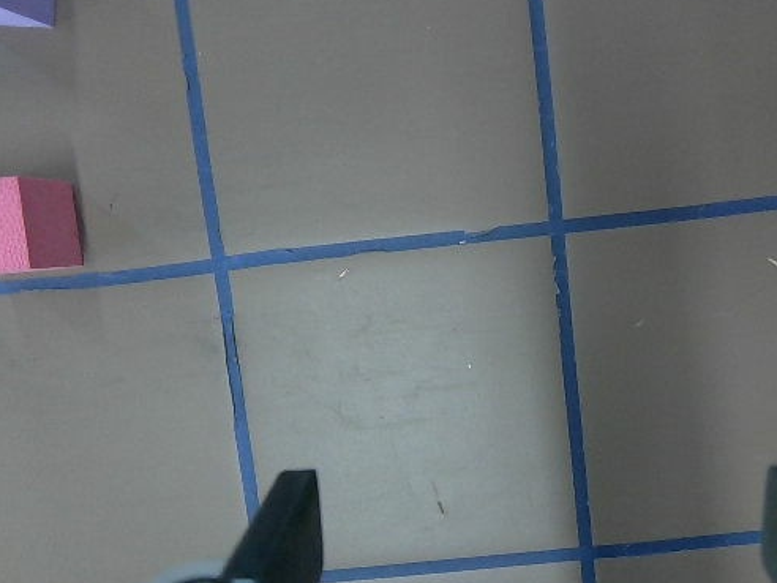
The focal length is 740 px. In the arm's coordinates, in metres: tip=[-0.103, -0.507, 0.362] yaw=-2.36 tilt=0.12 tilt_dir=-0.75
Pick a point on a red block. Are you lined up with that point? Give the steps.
Red block: at (24, 225)
Going straight down, the gripper lands at: (519, 312)
Gap right in the image ≈ -0.314 m
Gap up in the image ≈ 0.066 m
Image right, in the arm's axes = (cos(yaw), sin(yaw)) = (cos(-2.36), sin(-2.36)) = (-0.710, -0.704)
Image up, in the arm's axes = (-sin(yaw), cos(yaw)) = (0.704, -0.710)
Move = gap right × image right + gap up × image up = -0.314 × (-0.710, -0.704) + 0.066 × (0.704, -0.710) = (0.269, 0.174) m
New position = tip + move = (-0.103, -0.507) + (0.269, 0.174) = (0.166, -0.333) m
Distance to move = √(0.269² + 0.174²) = 0.320 m
Lined up (within 0.02 m)? 0.320 ≥ 0.02, so no
